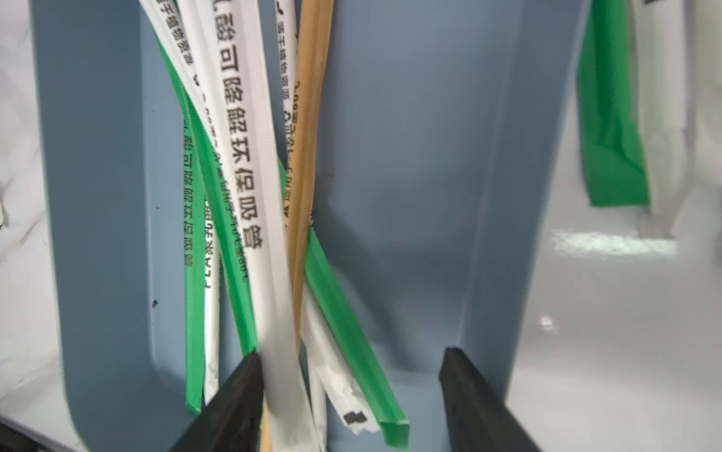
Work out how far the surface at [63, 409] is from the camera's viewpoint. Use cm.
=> 24.8
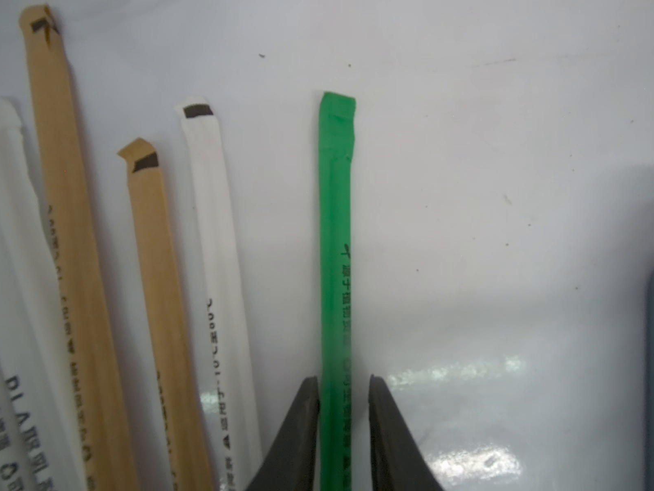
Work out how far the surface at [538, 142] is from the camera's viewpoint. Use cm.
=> 11.1
